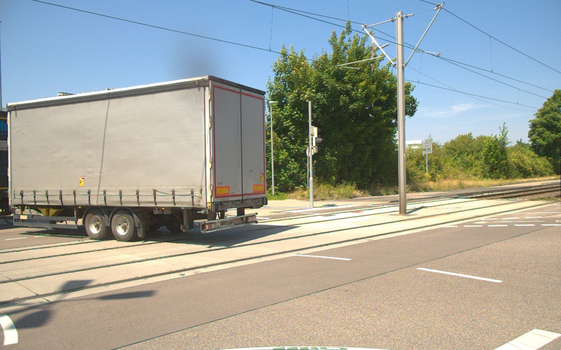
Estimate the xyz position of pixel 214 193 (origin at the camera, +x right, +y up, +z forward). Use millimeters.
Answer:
(-1584, -458, 10527)

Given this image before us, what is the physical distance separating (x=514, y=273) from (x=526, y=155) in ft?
177

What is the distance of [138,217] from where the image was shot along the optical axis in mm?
11777

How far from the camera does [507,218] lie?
585 inches

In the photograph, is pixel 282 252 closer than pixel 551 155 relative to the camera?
Yes

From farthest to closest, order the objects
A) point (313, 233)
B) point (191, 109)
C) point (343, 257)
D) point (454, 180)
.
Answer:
point (454, 180), point (313, 233), point (191, 109), point (343, 257)

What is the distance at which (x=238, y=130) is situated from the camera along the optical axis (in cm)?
1102

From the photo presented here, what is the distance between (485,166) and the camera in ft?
160

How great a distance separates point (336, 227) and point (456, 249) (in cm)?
499

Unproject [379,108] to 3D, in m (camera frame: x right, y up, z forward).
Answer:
(6.20, 4.00, 31.02)

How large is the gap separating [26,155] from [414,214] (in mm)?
12869

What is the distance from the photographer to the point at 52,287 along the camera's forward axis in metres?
7.41

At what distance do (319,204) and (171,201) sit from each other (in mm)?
12310

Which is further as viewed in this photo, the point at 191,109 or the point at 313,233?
the point at 313,233

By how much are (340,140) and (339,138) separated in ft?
4.73

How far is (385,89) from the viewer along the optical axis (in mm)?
32412

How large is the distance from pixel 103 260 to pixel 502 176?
4753 cm

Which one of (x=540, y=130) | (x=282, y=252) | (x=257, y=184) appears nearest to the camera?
(x=282, y=252)

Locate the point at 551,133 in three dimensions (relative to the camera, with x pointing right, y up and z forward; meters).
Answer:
(33.54, 4.70, 59.38)

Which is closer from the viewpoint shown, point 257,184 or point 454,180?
point 257,184

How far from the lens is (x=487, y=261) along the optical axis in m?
7.96

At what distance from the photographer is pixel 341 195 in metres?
29.1

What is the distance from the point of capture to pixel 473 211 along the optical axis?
17.8 metres
